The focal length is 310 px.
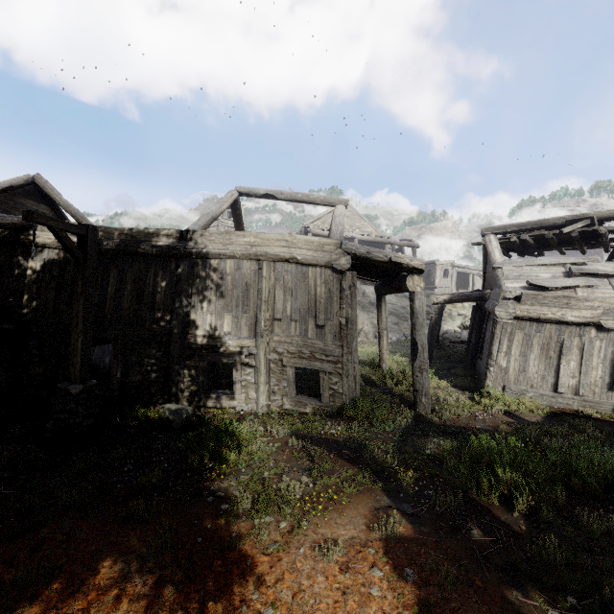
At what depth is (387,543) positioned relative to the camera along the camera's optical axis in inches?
154

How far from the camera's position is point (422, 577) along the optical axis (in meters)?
3.40

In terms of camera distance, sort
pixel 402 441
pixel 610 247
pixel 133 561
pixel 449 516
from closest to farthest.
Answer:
pixel 133 561 → pixel 449 516 → pixel 402 441 → pixel 610 247

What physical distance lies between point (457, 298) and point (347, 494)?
1187 cm

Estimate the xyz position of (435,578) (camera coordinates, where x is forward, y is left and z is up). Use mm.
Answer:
(3379, -1410, -2983)

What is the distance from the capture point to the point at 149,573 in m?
3.45

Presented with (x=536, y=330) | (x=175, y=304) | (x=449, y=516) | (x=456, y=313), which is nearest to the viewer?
(x=449, y=516)

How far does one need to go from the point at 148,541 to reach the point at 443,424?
21.7ft

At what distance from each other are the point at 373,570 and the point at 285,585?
101 cm

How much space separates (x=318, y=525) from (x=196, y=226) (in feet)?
28.2

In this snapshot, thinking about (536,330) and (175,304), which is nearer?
(175,304)

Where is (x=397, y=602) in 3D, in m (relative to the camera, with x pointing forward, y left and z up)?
(3.12, -0.92, -2.99)

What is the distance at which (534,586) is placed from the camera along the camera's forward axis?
130 inches

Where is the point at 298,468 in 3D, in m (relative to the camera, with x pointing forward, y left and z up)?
(5.65, 0.15, -2.97)

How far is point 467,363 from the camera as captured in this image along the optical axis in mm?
14258

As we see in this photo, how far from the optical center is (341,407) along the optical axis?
8602mm

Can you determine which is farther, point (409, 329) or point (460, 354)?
point (409, 329)

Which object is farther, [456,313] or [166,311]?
[456,313]

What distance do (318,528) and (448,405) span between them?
6469mm

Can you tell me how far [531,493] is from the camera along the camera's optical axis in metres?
4.82

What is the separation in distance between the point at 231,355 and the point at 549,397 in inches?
369

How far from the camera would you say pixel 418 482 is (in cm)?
523

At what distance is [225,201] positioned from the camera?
12.3 meters
